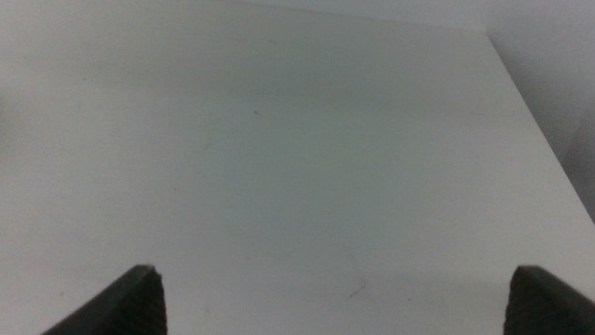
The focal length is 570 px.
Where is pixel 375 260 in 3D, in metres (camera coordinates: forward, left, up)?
(0.341, -0.046, -0.055)

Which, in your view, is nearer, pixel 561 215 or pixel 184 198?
pixel 184 198

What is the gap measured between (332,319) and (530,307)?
0.21m

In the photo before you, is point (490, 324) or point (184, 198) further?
point (184, 198)

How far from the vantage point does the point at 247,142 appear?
1.370ft

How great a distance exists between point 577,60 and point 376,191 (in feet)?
1.32

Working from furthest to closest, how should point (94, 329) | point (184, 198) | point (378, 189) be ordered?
point (378, 189) > point (184, 198) > point (94, 329)

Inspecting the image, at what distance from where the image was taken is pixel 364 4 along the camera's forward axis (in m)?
0.62

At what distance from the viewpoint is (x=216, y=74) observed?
19.40 inches

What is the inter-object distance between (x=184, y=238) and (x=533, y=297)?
0.26 meters

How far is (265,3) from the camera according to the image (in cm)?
62.4

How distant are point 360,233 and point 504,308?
9.2cm

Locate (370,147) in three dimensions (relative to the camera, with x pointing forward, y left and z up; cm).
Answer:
(43.5, -5.6, 1.5)

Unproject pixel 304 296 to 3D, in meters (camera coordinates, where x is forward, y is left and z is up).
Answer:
(0.313, -0.004, -0.069)

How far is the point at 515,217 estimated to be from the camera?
390 mm

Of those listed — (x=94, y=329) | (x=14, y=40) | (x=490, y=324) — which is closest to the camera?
(x=94, y=329)

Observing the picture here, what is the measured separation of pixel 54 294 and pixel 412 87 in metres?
0.35

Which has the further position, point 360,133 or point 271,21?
point 271,21

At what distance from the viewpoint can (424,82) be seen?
1.751 ft

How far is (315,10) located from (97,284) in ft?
1.37

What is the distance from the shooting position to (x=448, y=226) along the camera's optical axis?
1.229 feet

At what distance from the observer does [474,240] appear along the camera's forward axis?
0.37 meters

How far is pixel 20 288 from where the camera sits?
0.966ft
